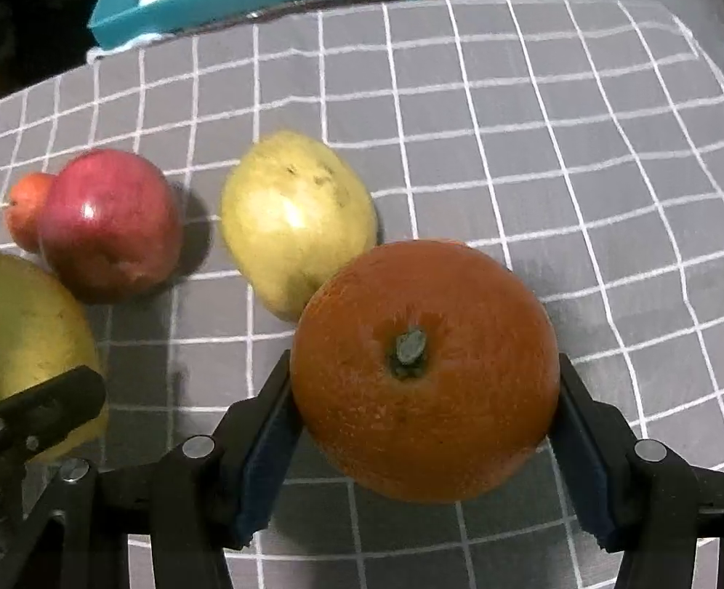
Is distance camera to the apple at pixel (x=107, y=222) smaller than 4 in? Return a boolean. False
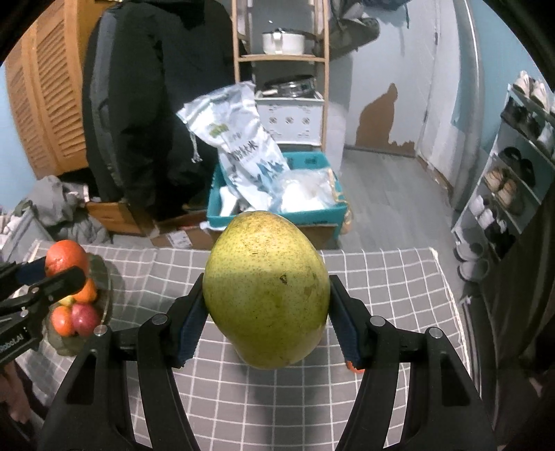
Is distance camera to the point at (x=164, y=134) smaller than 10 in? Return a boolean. False
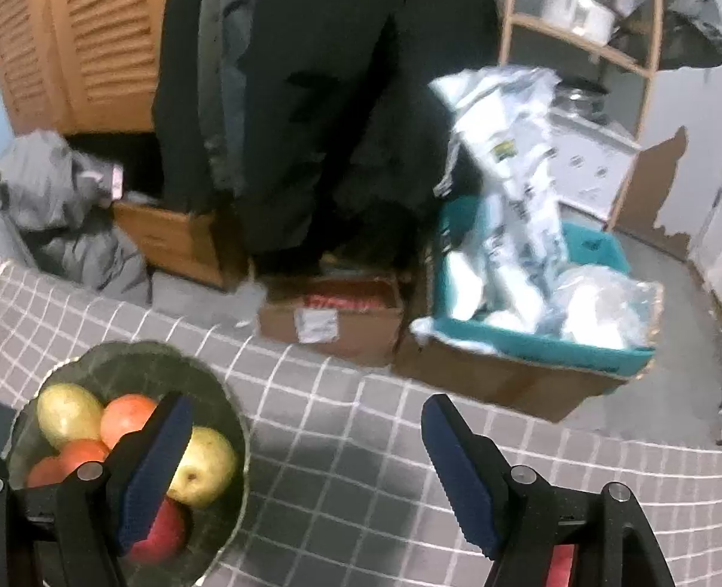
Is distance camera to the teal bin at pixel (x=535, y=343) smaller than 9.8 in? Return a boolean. False
